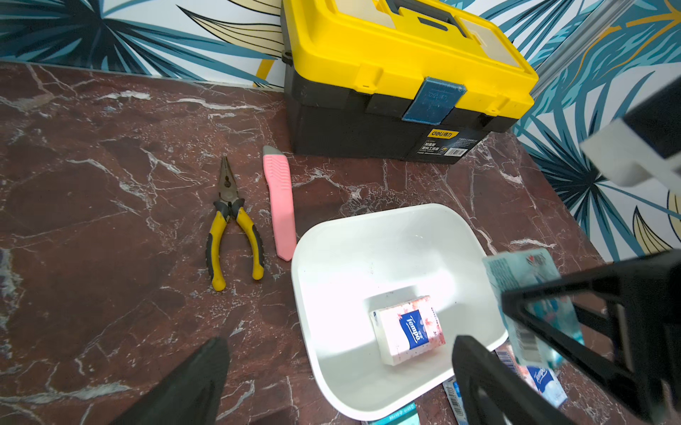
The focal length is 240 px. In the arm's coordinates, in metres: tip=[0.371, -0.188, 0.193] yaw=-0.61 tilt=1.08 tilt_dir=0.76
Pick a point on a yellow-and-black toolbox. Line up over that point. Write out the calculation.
Yellow-and-black toolbox: at (408, 77)
Spot straight below the gripper: (278, 364)
Offset right in the picture ~ 0.088 m
Offset up in the picture ~ 0.255 m
Picture right, in the arm's axes = (cos(yaw), sin(yaw)) = (cos(-0.61), sin(-0.61)) = (0.820, -0.573)
Picture up, in the arm's axes = (-sin(yaw), cos(yaw)) = (0.573, 0.820)
Move = offset right * picture right + offset up * picture up = 0.088 * (0.820, -0.573) + 0.255 * (0.573, 0.820) = (0.218, 0.159) m
New position = tip + move = (0.371, -0.188) + (0.218, 0.159) = (0.589, -0.029) m
Length of the move = sqrt(0.218**2 + 0.159**2) = 0.270 m
Lined up before moving (within 0.02 m)? 0.270 >= 0.02, so no
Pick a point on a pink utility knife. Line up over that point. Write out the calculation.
Pink utility knife: at (275, 163)
Spot straight below the gripper: (278, 364)
Offset right in the picture ~ -0.036 m
Offset up in the picture ~ 0.221 m
Picture right, in the arm's axes = (cos(yaw), sin(yaw)) = (cos(-0.61), sin(-0.61)) = (0.820, -0.573)
Picture up, in the arm's axes = (-sin(yaw), cos(yaw)) = (0.573, 0.820)
Move = offset right * picture right + offset up * picture up = -0.036 * (0.820, -0.573) + 0.221 * (0.573, 0.820) = (0.097, 0.202) m
New position = tip + move = (0.371, -0.188) + (0.097, 0.202) = (0.468, 0.014) m
Length of the move = sqrt(0.097**2 + 0.202**2) = 0.224 m
Lined up before moving (within 0.02 m)? 0.224 >= 0.02, so no
